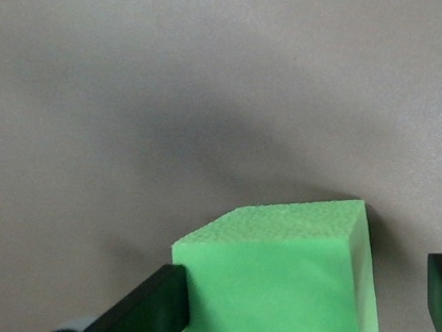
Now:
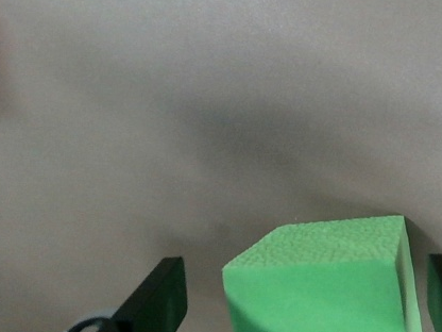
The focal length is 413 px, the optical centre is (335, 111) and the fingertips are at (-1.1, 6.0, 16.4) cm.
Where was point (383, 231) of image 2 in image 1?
[341, 213]
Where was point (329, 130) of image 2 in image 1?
[298, 126]
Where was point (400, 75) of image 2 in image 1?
[372, 80]
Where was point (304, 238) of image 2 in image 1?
[261, 218]
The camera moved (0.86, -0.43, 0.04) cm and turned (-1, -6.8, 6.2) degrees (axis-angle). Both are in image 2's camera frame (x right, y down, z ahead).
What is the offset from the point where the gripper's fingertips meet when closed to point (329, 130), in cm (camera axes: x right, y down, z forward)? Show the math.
Same point in image 1: (298, 126)
Lens distortion: small, but the point shifts too little to triangulate reliably
Estimated depth ~ 19.3 cm
Right of the camera = (x - centre x) * depth / focal length = (329 - 335) * 19.3 / 413 = -0.3 cm
Down from the camera = (y - centre y) * depth / focal length = (130 - 111) * 19.3 / 413 = 0.9 cm
From the fingertips = (right, down, depth) - fingertips = (-0.3, 0.9, 19.3) - (-1.1, 6.0, 16.4) = (0.8, -5.1, 2.9) cm
Between the fingers? no
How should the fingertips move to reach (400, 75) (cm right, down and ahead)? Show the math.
Same point in image 1: (372, 80)
Lens distortion: small
Without the rotation = (372, 80) rotated by (1, 6.8, -6.2) degrees = (418, 66)
Disparity in x = 418 - 400 = 18 px
Pixels from centre = 418 - 335 = 83 px
Depth = (focal length * move right - pixels from centre * move ahead) / disparity = (413 * 0.86 - 83 * 0.04) / 18 = (355.18 - 3.32) / 18 = 351.86 / 18 = 19.5 cm
Right of the camera = (x - centre x) * depth / focal length = (400 - 335) * 19.5 / 413 = 3.1 cm
Down from the camera = (y - centre y) * depth / focal length = (75 - 111) * 19.5 / 413 = -1.7 cm
From the fingertips = (right, down, depth) - fingertips = (3.1, -1.7, 19.5) - (-1.1, 6.0, 16.4) = (4.2, -7.7, 3.1) cm
Between the fingers? no
